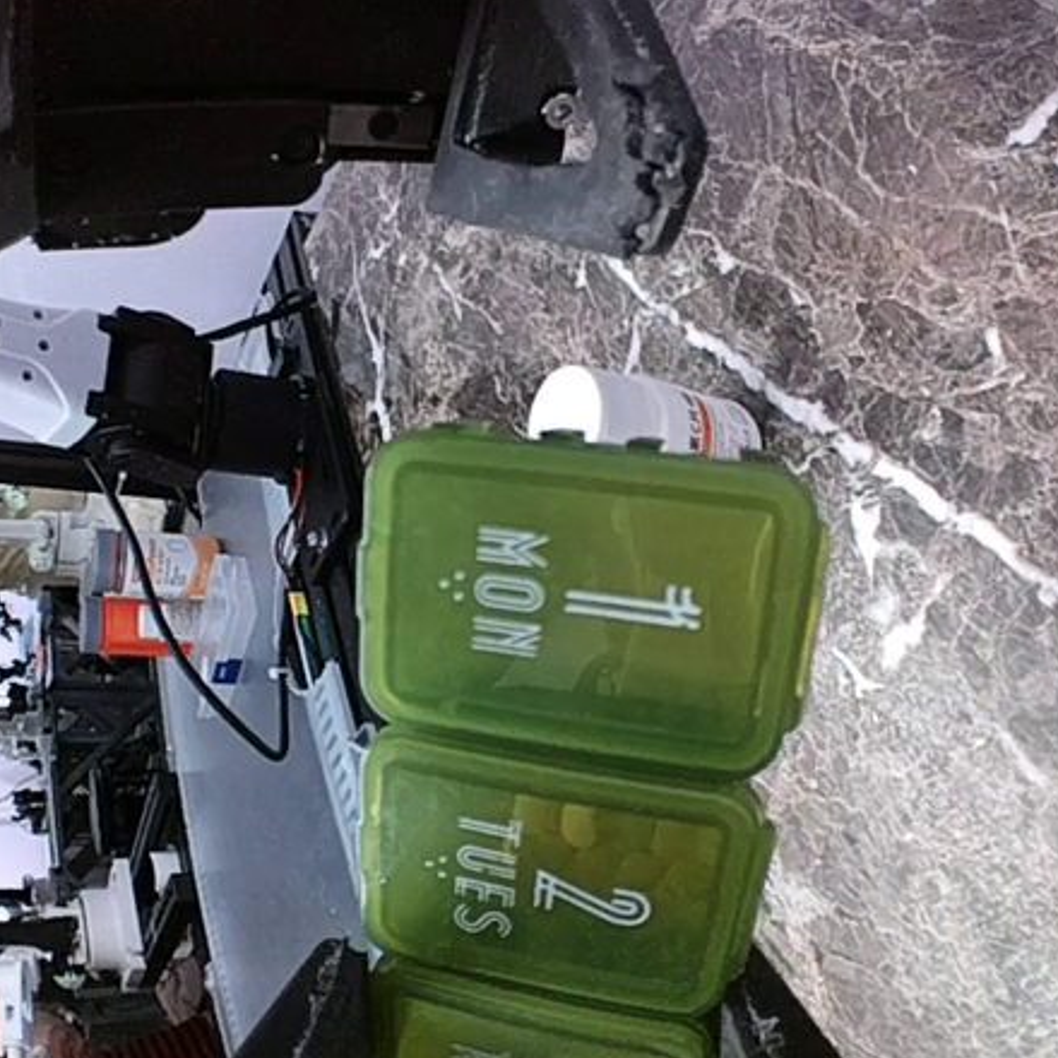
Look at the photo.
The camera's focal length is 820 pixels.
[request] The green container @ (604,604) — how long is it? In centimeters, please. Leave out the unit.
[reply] 4.1
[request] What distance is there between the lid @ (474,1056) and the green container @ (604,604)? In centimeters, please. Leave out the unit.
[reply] 5.6
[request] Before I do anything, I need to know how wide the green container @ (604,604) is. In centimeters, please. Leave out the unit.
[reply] 2.7
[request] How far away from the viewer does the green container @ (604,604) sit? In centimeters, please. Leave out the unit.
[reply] 7.1
